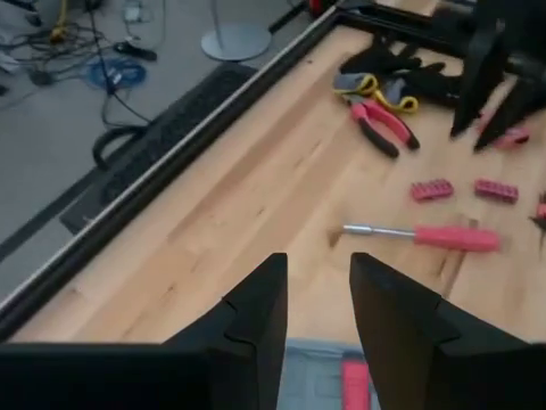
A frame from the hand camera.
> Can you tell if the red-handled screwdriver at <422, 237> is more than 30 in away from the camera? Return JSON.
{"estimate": false}
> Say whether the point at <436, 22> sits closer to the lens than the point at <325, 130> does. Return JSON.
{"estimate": false}
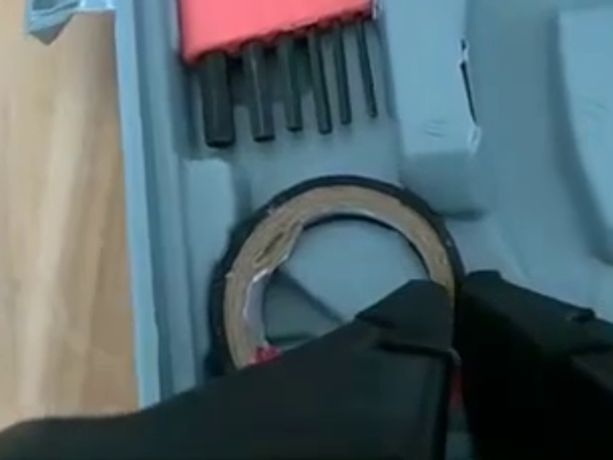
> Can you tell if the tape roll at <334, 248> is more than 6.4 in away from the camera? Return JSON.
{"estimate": false}
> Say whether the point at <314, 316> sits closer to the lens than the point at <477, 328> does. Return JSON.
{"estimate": false}
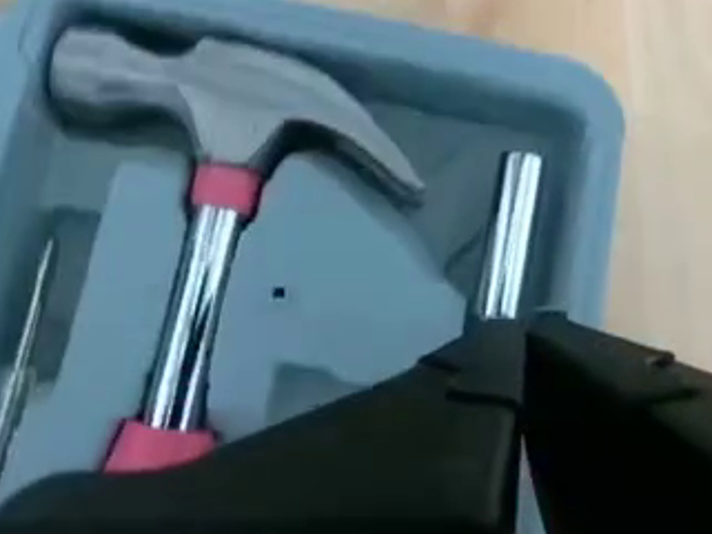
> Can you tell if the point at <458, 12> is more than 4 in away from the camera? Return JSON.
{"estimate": true}
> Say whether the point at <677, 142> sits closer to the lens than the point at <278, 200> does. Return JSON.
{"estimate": false}
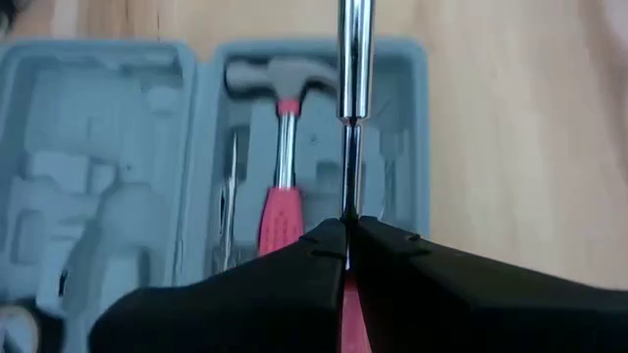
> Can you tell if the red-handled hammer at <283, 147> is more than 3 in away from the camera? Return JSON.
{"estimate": true}
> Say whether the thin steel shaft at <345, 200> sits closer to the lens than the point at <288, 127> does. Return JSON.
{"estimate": true}
